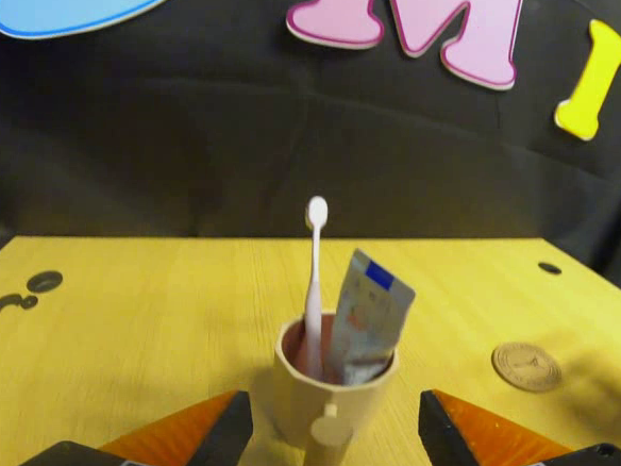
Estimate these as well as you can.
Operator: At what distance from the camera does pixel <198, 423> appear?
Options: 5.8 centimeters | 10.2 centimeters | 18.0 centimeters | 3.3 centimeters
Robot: 10.2 centimeters
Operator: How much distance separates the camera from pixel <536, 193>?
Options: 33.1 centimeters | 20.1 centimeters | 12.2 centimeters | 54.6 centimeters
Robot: 54.6 centimeters
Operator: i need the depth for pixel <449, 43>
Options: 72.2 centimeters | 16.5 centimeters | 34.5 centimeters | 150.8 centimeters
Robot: 34.5 centimeters
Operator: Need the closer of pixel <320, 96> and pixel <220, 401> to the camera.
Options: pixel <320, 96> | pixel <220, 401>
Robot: pixel <220, 401>
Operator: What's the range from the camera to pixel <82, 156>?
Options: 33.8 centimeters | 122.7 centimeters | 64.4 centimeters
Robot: 33.8 centimeters
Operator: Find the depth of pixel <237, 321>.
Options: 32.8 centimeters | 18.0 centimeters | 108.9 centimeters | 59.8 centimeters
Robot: 32.8 centimeters
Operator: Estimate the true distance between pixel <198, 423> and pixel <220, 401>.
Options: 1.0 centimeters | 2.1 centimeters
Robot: 2.1 centimeters
